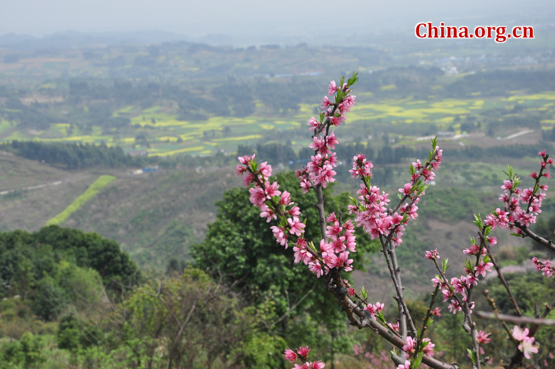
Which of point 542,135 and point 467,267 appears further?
point 542,135

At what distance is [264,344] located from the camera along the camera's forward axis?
8945mm

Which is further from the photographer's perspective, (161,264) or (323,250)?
(161,264)

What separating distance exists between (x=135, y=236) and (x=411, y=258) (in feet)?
104

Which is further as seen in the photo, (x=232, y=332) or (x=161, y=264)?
(x=161, y=264)

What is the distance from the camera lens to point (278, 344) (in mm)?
10305

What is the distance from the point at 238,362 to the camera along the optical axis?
9406mm

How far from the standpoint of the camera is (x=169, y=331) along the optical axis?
360 inches

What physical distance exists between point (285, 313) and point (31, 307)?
57.9 feet

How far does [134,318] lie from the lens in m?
9.37

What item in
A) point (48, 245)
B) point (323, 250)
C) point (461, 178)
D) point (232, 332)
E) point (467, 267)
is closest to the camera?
point (323, 250)

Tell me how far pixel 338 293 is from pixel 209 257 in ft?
34.5

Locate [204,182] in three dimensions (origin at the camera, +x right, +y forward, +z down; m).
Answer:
(-9.64, 55.50, -0.28)

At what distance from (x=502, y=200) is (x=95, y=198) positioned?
6469cm

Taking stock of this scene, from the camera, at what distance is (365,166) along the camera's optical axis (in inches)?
98.3

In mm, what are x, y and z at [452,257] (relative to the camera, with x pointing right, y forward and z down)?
(14742, 35344, 6141)

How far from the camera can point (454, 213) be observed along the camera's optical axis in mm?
41062

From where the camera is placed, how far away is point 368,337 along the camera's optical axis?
14055 millimetres

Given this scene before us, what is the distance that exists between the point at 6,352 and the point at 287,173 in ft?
29.0

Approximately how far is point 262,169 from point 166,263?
4085 cm

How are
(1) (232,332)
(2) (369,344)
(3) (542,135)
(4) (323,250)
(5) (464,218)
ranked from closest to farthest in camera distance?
(4) (323,250), (1) (232,332), (2) (369,344), (5) (464,218), (3) (542,135)

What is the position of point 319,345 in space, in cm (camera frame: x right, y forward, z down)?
(118, 1189, 454)

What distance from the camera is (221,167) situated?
63.8 metres
